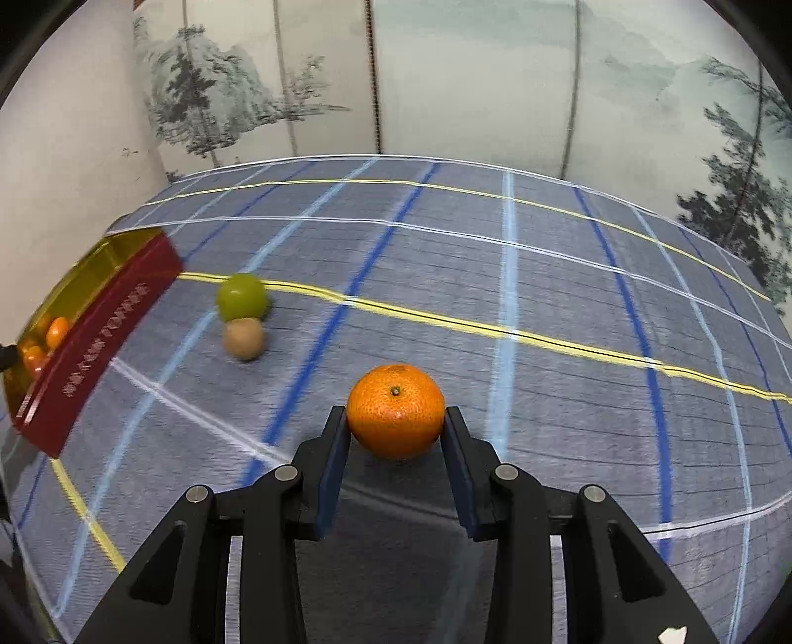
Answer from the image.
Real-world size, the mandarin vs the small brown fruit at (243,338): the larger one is the mandarin.
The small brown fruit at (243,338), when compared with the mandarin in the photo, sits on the left.
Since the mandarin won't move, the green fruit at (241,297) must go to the right in the image to meet it.
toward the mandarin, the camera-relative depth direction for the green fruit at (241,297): closer
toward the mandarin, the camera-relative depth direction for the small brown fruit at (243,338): closer
